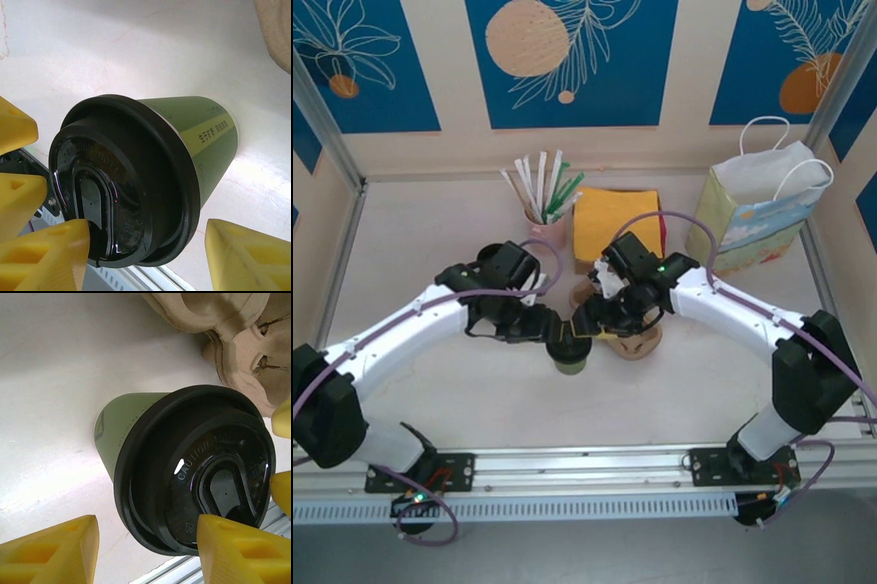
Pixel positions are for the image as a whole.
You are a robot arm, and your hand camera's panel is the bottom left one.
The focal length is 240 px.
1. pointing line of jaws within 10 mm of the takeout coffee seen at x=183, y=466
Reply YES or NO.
NO
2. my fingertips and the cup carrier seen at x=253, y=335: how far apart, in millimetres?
214 mm
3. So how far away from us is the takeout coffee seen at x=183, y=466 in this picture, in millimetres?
94 mm
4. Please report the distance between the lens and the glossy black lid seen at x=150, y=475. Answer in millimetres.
94 mm
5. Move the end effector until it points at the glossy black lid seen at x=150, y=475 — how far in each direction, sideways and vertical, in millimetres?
right by 1 mm, up by 18 mm
